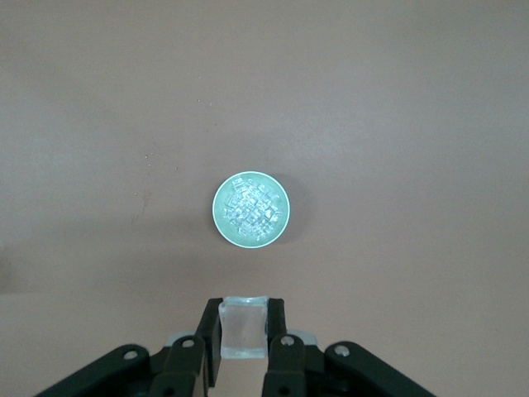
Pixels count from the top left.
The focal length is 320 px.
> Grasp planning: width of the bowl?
13.6cm
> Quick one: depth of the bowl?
58.4cm
